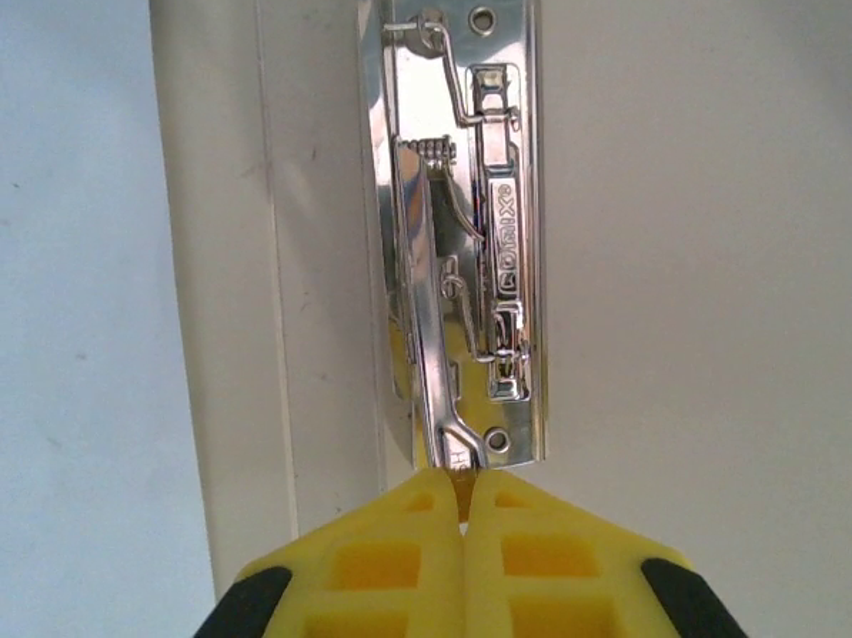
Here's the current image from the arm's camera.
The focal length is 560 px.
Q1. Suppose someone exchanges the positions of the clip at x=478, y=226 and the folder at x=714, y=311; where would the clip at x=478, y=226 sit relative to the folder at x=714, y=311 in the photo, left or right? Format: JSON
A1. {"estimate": "right"}

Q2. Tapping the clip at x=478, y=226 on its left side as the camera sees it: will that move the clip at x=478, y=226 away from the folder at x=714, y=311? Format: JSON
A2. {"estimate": "no"}

